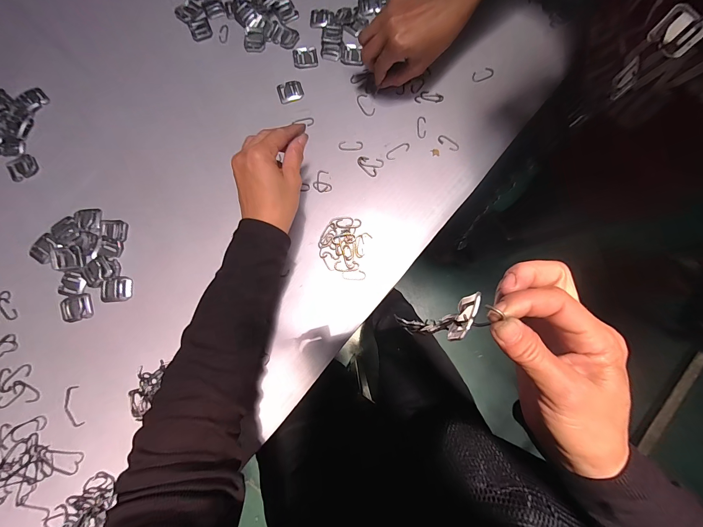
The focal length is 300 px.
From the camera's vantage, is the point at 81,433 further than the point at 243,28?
No

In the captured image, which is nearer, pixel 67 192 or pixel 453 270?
pixel 67 192

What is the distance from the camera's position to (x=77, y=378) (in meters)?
0.353

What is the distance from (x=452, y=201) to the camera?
39.1 cm

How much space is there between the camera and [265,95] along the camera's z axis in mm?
420

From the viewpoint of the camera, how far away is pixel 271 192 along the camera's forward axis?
27.5cm

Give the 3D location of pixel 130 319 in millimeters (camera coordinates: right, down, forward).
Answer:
(-274, 70, 367)

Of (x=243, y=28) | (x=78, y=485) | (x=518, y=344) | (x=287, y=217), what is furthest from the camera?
(x=243, y=28)

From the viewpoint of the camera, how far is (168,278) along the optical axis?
37.7 centimetres

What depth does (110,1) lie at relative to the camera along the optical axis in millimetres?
442

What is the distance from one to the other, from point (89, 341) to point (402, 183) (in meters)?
0.438

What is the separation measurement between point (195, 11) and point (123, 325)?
46.4 centimetres

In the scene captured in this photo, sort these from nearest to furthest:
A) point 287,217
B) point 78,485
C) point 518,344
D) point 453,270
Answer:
point 518,344, point 287,217, point 78,485, point 453,270

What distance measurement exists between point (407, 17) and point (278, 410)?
469 mm

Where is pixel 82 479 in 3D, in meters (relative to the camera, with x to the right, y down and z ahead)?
(-0.302, 0.243, 0.332)

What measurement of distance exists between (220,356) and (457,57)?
1.621 feet

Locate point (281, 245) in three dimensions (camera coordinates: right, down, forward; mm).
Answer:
(-68, -17, 286)

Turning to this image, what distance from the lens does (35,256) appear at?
0.375 meters

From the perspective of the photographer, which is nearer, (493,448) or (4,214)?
(493,448)

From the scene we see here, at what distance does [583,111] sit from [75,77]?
719mm

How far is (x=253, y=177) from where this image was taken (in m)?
0.273

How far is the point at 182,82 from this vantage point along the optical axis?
16.41 inches

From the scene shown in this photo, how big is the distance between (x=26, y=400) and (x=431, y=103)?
634 mm
